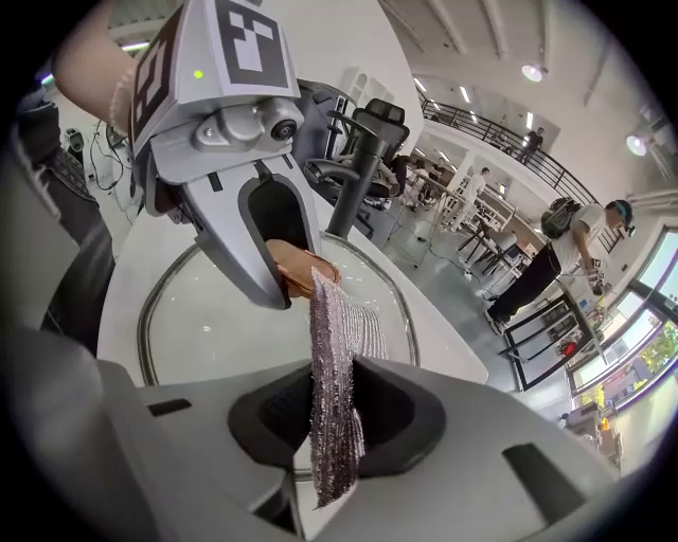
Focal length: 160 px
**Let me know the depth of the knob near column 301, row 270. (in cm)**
11.4 centimeters.

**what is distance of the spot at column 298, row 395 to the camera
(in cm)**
Close to 6.4 centimeters.

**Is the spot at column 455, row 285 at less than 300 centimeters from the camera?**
yes

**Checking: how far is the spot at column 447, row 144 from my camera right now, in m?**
3.700 meters, roughly.

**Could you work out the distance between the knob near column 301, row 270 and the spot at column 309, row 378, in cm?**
Roughly 7.1 centimeters.

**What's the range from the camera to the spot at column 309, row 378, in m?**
The camera is 0.077 meters from the spot at column 309, row 378.

